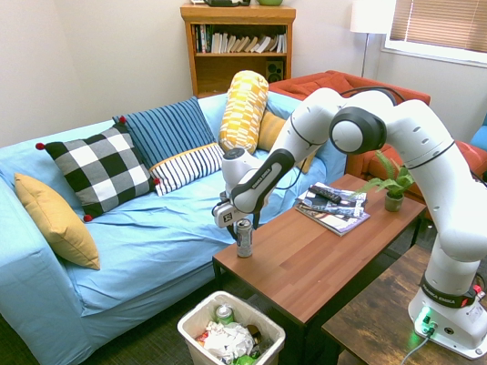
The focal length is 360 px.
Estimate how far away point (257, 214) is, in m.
1.281
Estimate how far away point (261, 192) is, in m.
0.987
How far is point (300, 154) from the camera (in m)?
0.916
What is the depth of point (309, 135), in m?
0.877
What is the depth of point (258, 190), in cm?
98.6
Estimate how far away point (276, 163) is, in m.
0.925
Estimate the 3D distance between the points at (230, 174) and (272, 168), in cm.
19.8
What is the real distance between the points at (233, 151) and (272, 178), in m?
0.202
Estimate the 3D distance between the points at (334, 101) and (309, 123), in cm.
7.5
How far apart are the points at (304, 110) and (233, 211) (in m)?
0.462
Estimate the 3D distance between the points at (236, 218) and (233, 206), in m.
0.058
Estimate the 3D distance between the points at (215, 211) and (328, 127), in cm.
48.7
